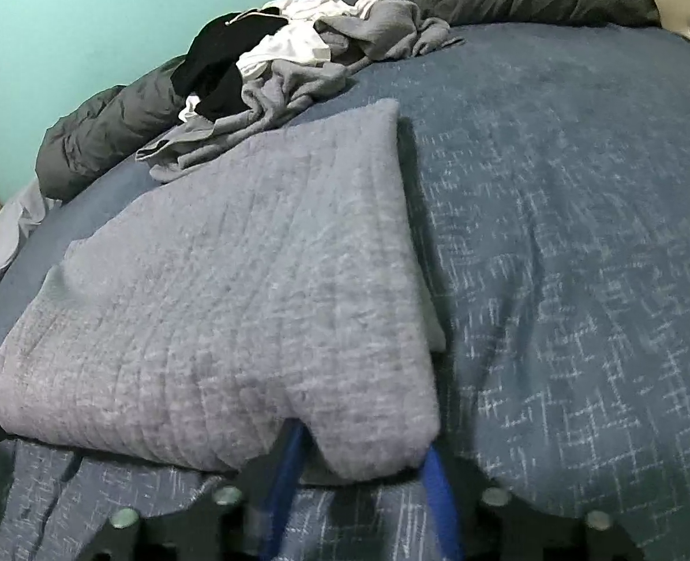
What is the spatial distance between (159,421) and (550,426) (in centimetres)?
15.7

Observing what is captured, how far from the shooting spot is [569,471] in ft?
0.287

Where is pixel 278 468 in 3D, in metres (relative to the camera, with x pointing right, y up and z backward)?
(-0.018, -0.049, -0.082)

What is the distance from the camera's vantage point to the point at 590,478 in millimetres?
82

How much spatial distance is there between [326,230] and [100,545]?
158 millimetres

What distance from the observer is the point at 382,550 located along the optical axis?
0.093m

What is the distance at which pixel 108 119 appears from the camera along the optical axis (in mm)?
700

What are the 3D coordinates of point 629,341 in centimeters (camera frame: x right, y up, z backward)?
(11.6, -2.0, -10.9)

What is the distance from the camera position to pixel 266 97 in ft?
1.336

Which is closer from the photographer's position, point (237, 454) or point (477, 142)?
point (237, 454)

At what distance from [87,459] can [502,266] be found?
0.925ft

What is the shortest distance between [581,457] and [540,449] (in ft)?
0.053

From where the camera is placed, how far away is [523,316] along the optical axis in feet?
0.453

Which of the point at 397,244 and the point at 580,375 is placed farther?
the point at 397,244

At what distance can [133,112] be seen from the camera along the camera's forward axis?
2.275 feet

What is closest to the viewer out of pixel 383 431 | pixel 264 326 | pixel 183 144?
pixel 383 431

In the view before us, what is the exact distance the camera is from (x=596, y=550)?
4.1cm

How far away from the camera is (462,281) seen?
162 millimetres

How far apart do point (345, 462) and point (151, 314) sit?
0.145 meters

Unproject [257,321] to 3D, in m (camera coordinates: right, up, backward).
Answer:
(-0.036, -0.016, -0.141)

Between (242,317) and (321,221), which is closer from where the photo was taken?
(242,317)

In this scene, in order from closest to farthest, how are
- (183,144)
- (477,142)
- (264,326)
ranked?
(264,326) → (477,142) → (183,144)

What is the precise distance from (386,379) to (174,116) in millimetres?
854
